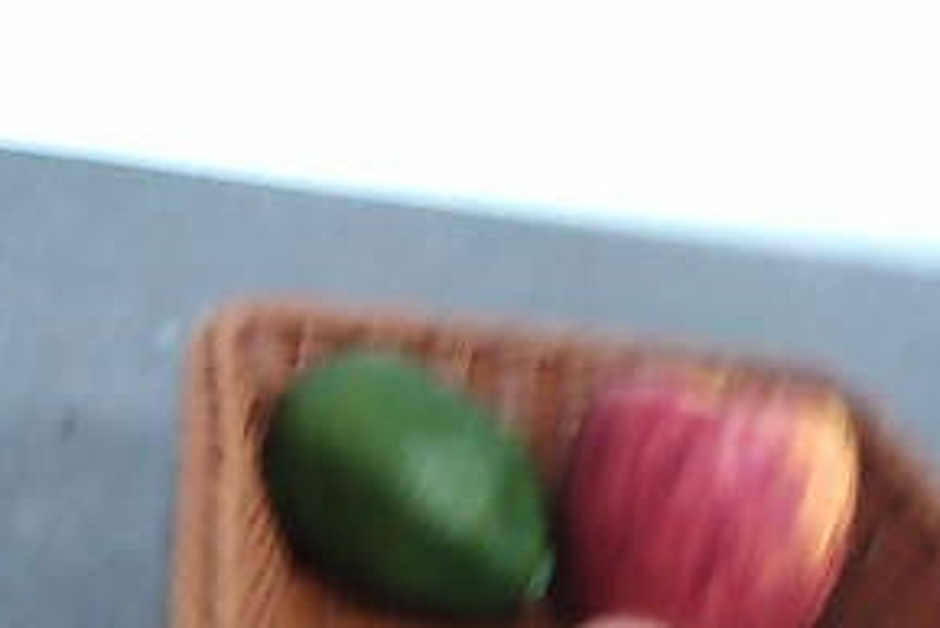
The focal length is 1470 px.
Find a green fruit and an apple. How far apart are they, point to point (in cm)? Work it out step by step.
Green fruit: at (401, 483), depth ≈ 35.9 cm
Apple: at (710, 483), depth ≈ 34.4 cm
Gap across the image ≈ 7.1 cm
Depth gap = 35.9 - 34.4 = 1.5 cm
Straight-line distance = sqrt(gap across the image^2 + depth gap^2) = sqrt(7.1^2 + 1.5^2) = 7.3 cm
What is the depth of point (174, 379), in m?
0.515
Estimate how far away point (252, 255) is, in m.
0.635
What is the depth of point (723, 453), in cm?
34.5
